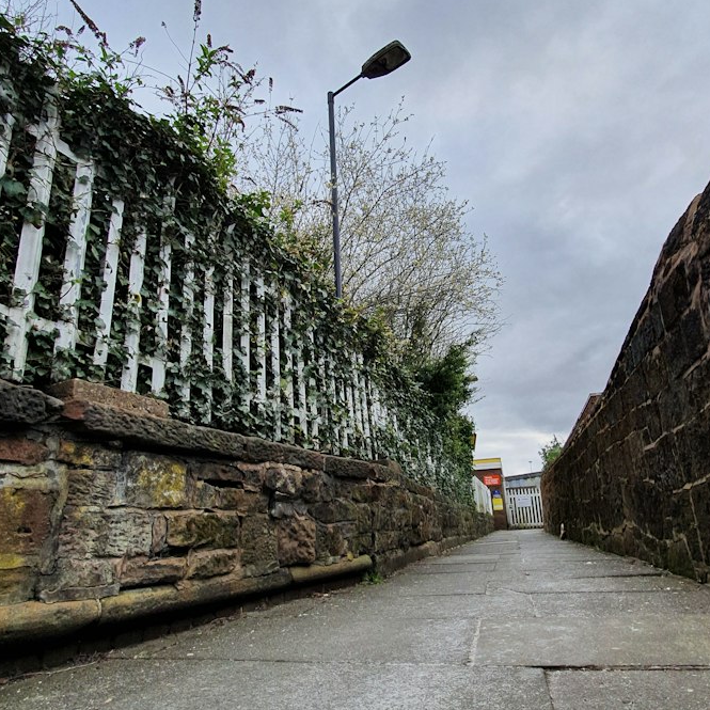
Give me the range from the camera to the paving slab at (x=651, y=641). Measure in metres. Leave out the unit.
1.524
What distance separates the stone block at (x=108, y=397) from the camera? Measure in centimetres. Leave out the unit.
169.8
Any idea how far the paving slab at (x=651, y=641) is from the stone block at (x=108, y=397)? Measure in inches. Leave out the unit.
53.7
